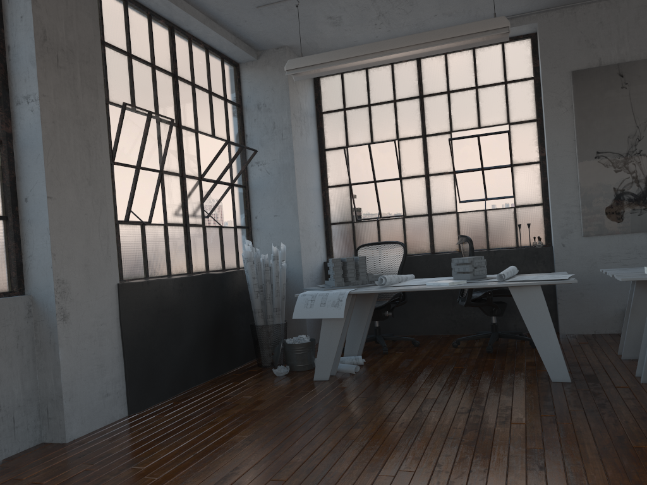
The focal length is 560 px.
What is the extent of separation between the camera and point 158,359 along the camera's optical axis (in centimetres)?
413

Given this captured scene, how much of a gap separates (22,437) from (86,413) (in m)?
0.36

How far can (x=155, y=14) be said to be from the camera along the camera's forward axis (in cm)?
479

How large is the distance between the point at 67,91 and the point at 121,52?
42.2 inches

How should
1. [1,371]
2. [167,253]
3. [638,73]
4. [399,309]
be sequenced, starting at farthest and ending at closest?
[399,309] > [638,73] > [167,253] > [1,371]

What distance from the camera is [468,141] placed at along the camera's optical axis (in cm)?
596

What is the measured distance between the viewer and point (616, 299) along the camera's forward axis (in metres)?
5.50

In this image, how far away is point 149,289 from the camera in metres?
4.09

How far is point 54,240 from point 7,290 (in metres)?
0.39

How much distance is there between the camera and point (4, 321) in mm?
3163

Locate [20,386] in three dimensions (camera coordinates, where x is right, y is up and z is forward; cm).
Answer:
(-175, -74, 323)

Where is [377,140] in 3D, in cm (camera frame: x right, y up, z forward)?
(63, 138, 658)

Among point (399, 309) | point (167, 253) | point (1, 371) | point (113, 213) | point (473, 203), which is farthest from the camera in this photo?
point (473, 203)

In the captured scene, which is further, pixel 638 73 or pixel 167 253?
pixel 638 73

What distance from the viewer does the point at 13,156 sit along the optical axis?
11.0 ft

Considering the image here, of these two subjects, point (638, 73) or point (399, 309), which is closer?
point (638, 73)

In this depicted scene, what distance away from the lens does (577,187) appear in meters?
5.58

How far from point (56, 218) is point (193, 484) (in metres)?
1.79

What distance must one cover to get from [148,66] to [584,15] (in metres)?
4.19

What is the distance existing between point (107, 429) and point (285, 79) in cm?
402

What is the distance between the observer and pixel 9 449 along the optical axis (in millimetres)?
3138

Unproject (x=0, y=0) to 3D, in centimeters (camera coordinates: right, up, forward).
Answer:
(-193, 154, 334)
